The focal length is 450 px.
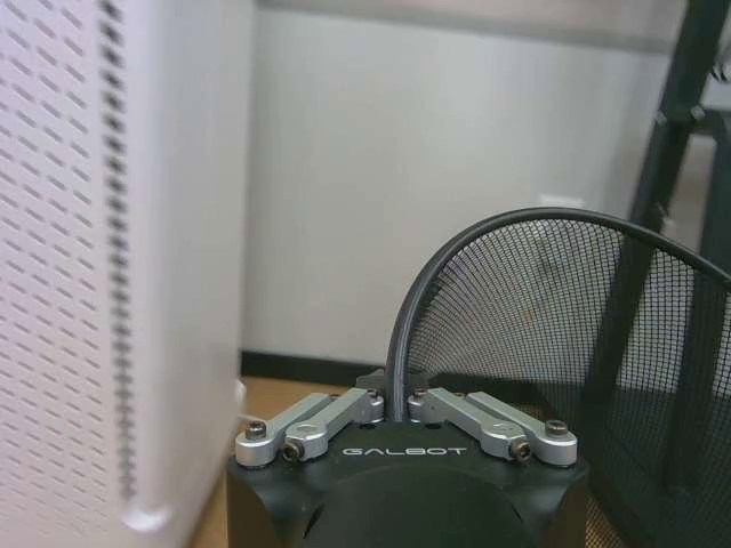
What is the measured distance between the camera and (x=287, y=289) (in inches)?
34.38

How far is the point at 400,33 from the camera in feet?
2.47

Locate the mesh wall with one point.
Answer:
(548,344)

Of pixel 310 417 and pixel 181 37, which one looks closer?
pixel 310 417

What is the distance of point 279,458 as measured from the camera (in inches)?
6.09

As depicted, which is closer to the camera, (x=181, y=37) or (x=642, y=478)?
(x=181, y=37)

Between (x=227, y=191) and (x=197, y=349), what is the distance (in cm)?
17.8

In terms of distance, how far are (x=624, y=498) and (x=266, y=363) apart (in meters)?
0.64

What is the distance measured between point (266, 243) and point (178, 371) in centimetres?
47.4

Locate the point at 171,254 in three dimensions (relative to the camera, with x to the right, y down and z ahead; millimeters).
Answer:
(-154, -19, 357)

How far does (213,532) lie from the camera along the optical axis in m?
0.55

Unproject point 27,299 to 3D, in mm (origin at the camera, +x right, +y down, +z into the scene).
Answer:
(-249, 17, 329)

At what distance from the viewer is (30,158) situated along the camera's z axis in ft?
0.99

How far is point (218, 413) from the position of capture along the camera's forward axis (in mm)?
568

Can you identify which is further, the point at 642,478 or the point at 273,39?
the point at 273,39

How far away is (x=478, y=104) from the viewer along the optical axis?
0.78 meters

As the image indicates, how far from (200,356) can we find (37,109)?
261mm

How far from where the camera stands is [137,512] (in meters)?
0.39
